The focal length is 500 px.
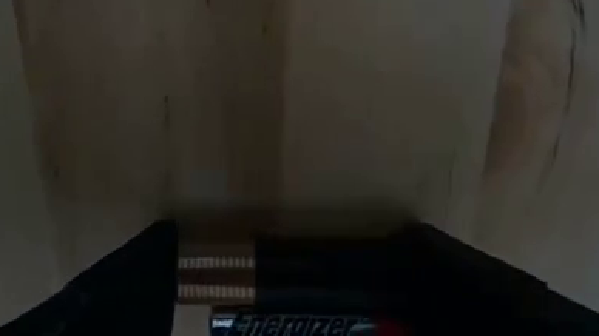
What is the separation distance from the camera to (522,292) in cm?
7.4

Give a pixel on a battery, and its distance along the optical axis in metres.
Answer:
(309, 332), 0.097 metres

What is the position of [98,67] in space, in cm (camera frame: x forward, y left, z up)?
(8.6, 3.6, 1.8)

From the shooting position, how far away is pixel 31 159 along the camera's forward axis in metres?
0.09

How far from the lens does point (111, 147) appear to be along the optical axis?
9.2 centimetres

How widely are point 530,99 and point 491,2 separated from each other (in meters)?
0.02

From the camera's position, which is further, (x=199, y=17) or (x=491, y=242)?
(x=491, y=242)

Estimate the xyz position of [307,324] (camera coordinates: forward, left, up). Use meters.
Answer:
(0.096, -0.001, -0.030)

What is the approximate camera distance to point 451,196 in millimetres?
104

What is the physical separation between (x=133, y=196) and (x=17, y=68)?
32mm

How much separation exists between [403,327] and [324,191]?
0.03m

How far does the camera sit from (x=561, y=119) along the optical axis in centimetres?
10.0

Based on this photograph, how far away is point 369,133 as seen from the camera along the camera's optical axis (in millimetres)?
97

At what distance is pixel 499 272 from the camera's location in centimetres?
8.2

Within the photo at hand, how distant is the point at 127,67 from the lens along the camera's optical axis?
87 mm

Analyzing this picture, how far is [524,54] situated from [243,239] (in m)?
0.06

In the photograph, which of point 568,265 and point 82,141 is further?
point 568,265
